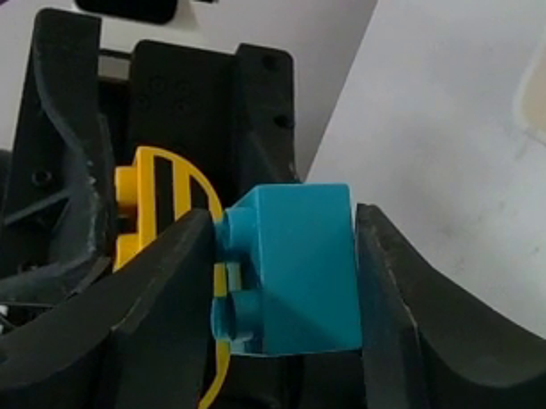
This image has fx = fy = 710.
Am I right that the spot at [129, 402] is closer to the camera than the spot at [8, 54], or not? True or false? true
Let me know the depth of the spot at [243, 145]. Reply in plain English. Measured from the camera, the spot at [243, 145] is 24.7 cm away.
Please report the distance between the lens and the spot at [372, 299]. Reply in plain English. Relative to the camera, the spot at [372, 299] sits at a depth of 9.4 cm.
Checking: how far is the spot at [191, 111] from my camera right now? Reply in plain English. The spot at [191, 111] has a depth from the camera of 26.7 cm.
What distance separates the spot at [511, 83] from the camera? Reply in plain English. The spot at [511, 83] has a depth from the camera of 44.5 cm.
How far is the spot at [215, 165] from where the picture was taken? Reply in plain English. The spot at [215, 165] sits 26.4 cm from the camera.
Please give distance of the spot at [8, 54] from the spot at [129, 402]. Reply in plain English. The Euclidean distance from the spot at [8, 54] to the spot at [129, 402] measures 63.3 cm.
